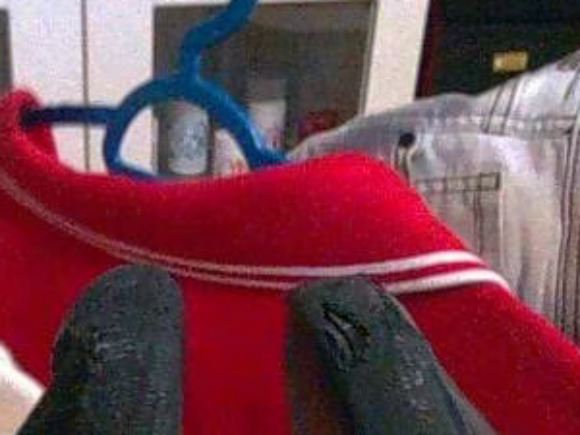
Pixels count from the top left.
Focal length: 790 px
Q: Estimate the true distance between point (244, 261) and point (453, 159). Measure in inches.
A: 6.2
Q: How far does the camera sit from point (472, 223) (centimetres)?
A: 31.8
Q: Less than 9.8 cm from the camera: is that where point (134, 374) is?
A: yes
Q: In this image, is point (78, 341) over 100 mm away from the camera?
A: no
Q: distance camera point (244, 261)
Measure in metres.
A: 0.192
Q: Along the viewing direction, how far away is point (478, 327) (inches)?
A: 7.1
